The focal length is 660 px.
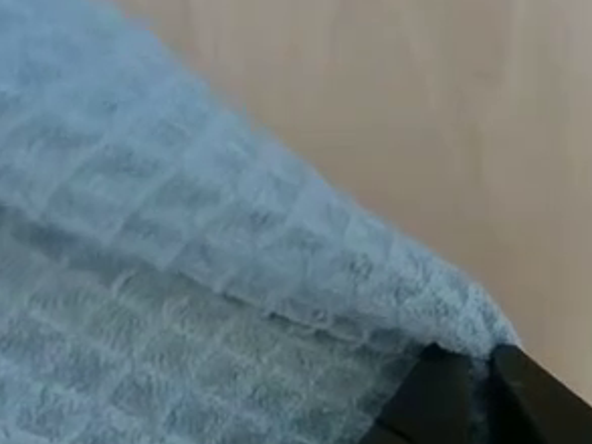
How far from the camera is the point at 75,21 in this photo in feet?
0.390

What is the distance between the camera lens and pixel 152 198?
111 millimetres

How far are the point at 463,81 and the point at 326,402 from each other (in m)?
0.066

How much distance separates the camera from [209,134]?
0.380 feet

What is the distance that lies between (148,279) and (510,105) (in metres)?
0.075

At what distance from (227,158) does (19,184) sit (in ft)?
0.104

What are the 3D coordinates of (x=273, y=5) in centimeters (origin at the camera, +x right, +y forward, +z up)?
(-0.3, 12.2, 3.9)

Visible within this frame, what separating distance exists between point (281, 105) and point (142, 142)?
0.083ft

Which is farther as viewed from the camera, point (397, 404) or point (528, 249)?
point (528, 249)

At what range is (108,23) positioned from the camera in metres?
0.120

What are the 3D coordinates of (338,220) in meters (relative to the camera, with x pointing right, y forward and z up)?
(0.007, 0.110, 0.000)

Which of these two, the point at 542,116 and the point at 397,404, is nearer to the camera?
the point at 397,404

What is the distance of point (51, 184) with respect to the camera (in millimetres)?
112

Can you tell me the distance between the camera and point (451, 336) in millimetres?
102

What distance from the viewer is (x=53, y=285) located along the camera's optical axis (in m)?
0.113

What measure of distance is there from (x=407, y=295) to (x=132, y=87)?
0.187 feet

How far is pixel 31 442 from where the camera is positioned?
0.365 ft

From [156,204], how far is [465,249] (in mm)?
58

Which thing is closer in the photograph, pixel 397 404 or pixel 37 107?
pixel 397 404

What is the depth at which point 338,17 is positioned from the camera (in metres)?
0.123

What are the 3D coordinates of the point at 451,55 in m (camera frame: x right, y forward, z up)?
(0.030, 0.125, 0.032)
